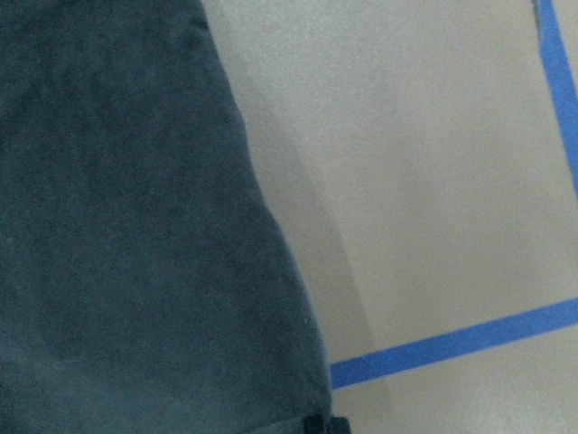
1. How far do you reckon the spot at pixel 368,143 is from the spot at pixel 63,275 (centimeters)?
It comes to 12.9 centimeters.
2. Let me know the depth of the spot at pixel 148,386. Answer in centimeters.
It's 15.8 centimeters away.
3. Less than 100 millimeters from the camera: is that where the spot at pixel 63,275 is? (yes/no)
no
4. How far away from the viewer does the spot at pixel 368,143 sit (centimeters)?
The depth is 16.3 centimeters.
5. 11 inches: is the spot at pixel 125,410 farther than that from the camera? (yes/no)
no
